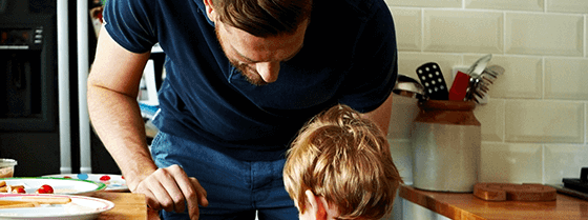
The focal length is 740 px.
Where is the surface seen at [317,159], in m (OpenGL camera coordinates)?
(0.04, -0.09, -1.29)

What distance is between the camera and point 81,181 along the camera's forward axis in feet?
4.64

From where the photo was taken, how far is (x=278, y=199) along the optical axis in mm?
1739

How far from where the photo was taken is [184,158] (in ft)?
5.68

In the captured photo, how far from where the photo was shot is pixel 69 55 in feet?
7.37

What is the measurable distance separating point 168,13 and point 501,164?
1105 mm

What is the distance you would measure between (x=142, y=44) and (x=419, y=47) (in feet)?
2.73

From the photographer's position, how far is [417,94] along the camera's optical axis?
1.93 meters

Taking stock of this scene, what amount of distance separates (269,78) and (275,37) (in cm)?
13

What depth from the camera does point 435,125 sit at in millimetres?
1941

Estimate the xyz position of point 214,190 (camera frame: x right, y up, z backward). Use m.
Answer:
(-0.19, -0.19, -1.72)

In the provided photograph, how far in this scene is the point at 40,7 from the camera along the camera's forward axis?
2.23 metres

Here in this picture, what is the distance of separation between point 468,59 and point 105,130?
1.03 meters

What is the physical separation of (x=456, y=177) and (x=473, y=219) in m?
0.33

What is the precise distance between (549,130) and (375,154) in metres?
1.04

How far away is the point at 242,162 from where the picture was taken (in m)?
1.72

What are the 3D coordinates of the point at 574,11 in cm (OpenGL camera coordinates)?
(77, 27, -216)

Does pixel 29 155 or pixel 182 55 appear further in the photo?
pixel 29 155

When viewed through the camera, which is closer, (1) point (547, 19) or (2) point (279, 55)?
(2) point (279, 55)

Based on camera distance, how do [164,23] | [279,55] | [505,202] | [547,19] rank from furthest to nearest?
[547,19], [505,202], [164,23], [279,55]

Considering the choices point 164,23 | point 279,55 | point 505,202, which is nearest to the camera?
point 279,55

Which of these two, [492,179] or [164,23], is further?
[492,179]

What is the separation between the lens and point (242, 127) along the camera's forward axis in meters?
1.65
